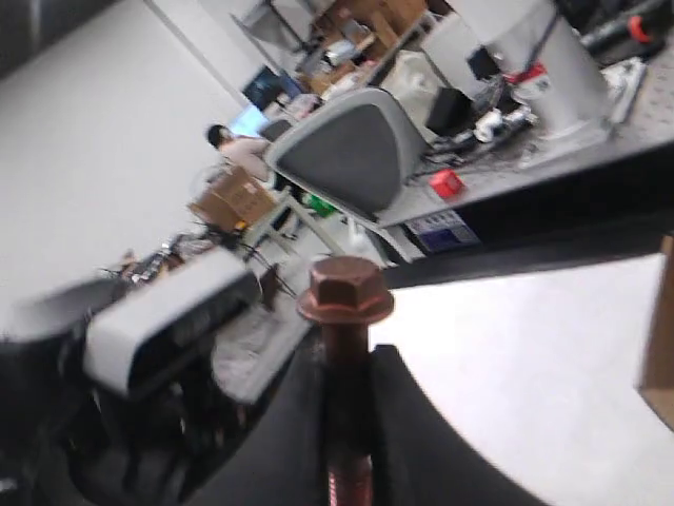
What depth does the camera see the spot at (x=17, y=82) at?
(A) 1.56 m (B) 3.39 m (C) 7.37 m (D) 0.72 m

B

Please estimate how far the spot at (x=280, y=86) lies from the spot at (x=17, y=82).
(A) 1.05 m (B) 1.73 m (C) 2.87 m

B

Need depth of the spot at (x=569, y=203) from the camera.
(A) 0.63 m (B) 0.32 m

A

